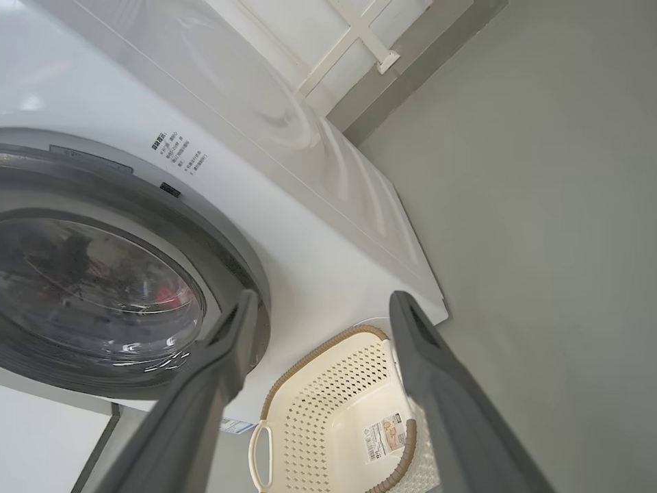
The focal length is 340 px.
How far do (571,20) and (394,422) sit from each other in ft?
2.714

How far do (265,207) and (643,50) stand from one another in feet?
2.105

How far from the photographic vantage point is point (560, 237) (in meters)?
0.489

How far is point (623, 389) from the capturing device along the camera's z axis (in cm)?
36.2

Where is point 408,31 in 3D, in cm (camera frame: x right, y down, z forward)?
(24.7, -67.1, 104.8)

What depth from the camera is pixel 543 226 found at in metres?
0.516

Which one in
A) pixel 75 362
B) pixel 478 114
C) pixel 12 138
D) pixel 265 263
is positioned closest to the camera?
pixel 12 138

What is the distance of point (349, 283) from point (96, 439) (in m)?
1.776

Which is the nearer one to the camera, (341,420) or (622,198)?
(622,198)

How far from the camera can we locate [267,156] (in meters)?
0.373

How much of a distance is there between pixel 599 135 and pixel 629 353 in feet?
1.080

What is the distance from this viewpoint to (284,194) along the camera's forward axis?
14.19 inches

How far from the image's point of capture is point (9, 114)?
27.8 centimetres

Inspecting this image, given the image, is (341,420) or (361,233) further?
(341,420)

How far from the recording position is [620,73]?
1.756 ft

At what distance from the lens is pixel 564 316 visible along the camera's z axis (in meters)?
0.437

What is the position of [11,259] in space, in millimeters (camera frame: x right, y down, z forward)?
(-435, 18, 427)

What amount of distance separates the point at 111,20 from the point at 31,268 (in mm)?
373

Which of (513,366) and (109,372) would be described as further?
(109,372)

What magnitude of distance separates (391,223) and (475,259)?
15.1 centimetres

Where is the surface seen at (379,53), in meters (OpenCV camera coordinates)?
(0.147, -0.568, 0.985)

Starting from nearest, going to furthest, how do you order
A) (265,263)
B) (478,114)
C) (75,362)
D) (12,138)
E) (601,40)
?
(12,138) < (265,263) < (75,362) < (601,40) < (478,114)

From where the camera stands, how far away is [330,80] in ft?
3.646
